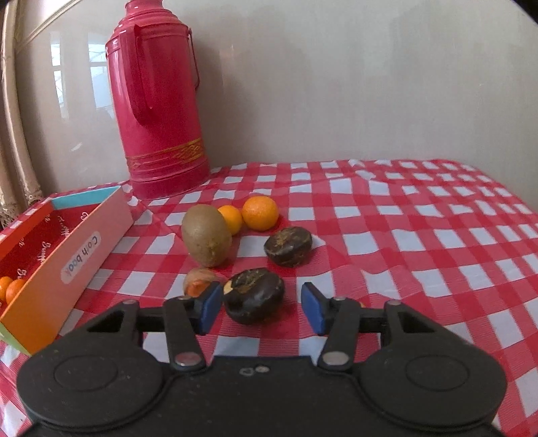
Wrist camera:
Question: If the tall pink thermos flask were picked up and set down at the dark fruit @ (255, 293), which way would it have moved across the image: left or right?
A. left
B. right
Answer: B

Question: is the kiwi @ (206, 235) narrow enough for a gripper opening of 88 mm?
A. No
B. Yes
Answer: B

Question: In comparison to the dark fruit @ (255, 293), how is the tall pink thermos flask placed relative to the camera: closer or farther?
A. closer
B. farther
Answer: B

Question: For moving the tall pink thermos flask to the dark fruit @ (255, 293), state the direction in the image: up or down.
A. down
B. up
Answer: A

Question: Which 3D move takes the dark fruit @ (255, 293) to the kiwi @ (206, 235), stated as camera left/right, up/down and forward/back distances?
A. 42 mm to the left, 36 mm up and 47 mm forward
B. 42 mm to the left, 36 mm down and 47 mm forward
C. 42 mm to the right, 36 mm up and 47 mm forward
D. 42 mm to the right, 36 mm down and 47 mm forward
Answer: A

